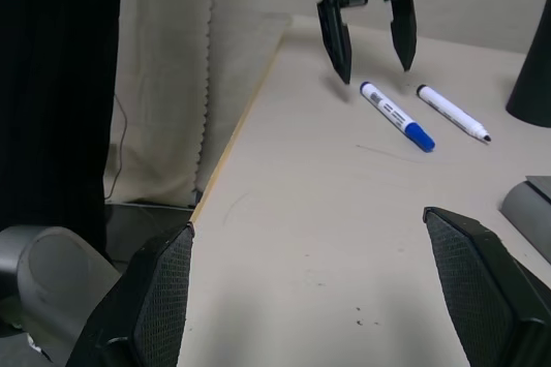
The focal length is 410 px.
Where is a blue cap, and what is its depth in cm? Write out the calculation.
Pixel: (415, 132)
Edges: (407, 125), (431, 149)
Apparent size = √((431 - 407)² + (149 - 125)²) = 34 px
Actual size ≈ 2.8 cm
Depth = focal length · actual size / apparent size = 410 · 2.8 / 34 = 33.8 cm
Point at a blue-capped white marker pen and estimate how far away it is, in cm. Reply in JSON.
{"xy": [371, 93], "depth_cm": 38.0}
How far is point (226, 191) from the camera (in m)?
0.255
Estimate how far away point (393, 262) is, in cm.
22.5
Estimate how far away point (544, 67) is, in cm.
35.9
